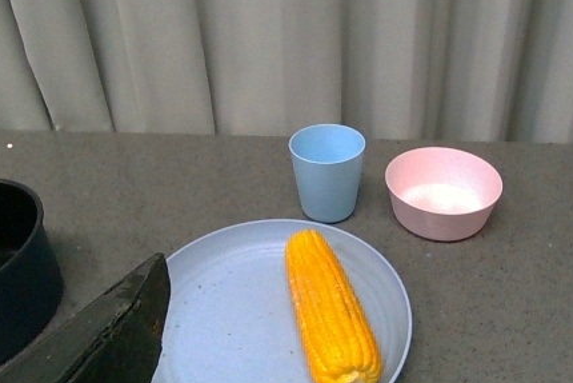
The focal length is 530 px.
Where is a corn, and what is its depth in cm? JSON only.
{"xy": [340, 344], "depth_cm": 36.5}
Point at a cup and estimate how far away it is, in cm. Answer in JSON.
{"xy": [325, 151], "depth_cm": 57.6}
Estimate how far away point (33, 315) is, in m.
0.43
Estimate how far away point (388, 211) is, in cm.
57.4
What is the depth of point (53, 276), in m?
0.46
